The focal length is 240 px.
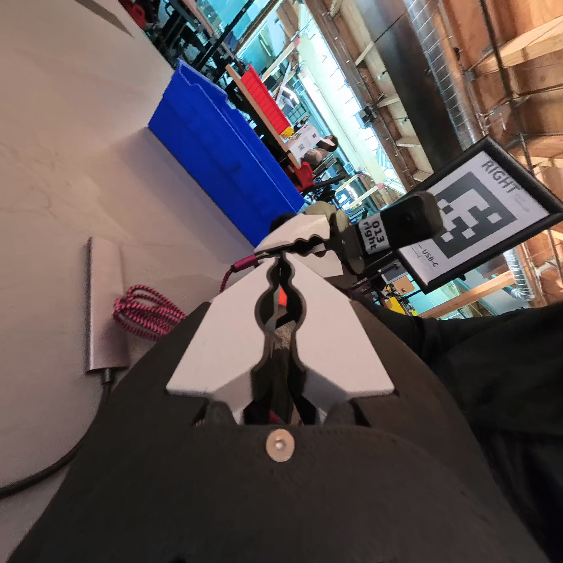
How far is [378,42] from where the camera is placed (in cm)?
329.8

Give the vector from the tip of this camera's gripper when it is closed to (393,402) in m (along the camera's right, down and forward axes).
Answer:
(0.029, 0.047, -0.091)

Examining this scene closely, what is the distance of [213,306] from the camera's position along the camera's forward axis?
0.092m

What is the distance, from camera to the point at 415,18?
2.775 m

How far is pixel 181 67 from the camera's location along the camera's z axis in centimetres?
32.8

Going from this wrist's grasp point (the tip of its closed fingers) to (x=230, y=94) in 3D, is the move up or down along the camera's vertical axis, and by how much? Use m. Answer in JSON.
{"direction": "up", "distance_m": 1.297}

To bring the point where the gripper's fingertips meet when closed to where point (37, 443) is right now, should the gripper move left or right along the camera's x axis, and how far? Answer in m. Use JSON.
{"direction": "left", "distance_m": 0.115}

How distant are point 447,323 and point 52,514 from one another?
0.527m

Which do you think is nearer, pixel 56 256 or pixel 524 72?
pixel 56 256

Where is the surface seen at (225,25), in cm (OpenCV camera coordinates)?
(-102.5, -471.7, 435.5)

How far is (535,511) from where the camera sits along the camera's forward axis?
23.3cm

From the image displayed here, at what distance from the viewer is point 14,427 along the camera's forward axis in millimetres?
108

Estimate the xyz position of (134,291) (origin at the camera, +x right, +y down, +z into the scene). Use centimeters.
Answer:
(-12.2, 0.8, 19.5)

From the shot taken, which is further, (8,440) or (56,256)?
(56,256)

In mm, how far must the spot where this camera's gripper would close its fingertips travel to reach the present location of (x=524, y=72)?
4780

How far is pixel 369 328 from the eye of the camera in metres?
0.082

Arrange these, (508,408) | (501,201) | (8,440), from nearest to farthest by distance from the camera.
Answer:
(8,440) < (508,408) < (501,201)

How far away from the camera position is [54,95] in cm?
24.2

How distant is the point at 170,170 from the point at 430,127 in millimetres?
4691

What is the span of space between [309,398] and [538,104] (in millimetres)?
4900

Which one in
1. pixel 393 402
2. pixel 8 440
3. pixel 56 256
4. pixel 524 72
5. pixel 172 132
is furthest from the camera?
pixel 524 72

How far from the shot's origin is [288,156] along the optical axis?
1686 millimetres

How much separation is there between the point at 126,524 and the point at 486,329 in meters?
0.509

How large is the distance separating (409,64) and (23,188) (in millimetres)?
4790

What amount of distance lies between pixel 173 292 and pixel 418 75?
476.9 cm

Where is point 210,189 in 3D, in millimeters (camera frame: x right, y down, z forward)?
(-120, -155, 399)

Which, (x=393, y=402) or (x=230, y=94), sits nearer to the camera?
(x=393, y=402)
